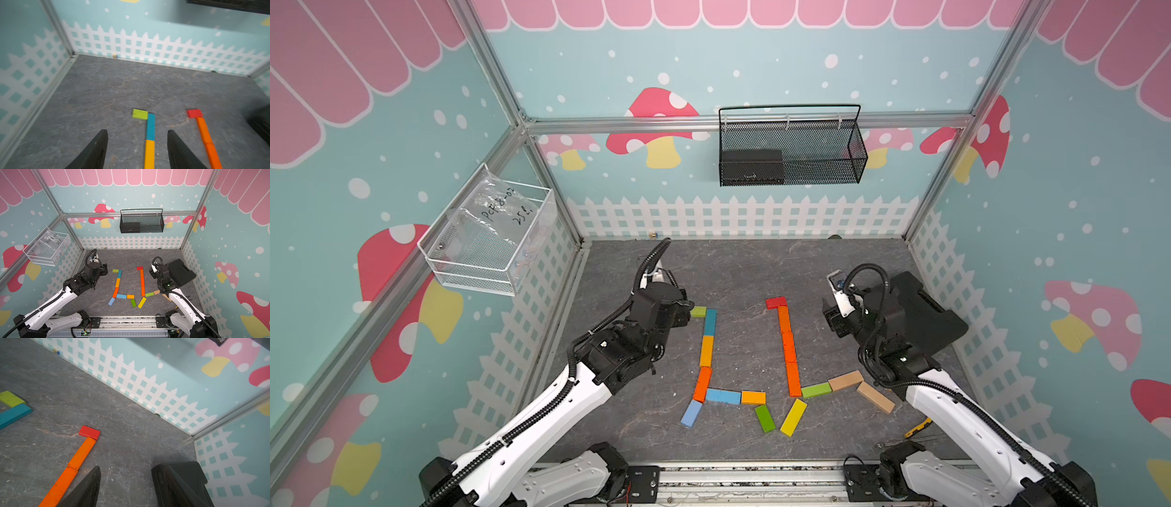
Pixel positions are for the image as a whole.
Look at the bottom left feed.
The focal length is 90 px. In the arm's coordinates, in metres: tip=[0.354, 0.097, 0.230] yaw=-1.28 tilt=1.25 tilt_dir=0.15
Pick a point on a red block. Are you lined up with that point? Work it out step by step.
Red block: at (89, 432)
Where the gripper would land if it went straight down: (100, 498)
Error right in the picture ≈ -0.077 m
Error up in the picture ≈ 0.160 m
Picture right, in the arm's axes = (cos(yaw), sin(yaw)) = (cos(-1.28), sin(-1.28)) = (0.287, -0.958)
Picture up, in the arm's axes = (-sin(yaw), cos(yaw)) = (0.958, 0.287)
Move = error right * picture right + error up * picture up = -0.077 * (0.287, -0.958) + 0.160 * (0.958, 0.287) = (0.131, 0.120) m
Goal = tip + move = (0.354, 0.097) + (0.131, 0.120) = (0.485, 0.217) m
Length of the move = sqrt(0.131^2 + 0.120^2) = 0.178 m
Lined up (within 0.02 m)? 0.178 >= 0.02, so no
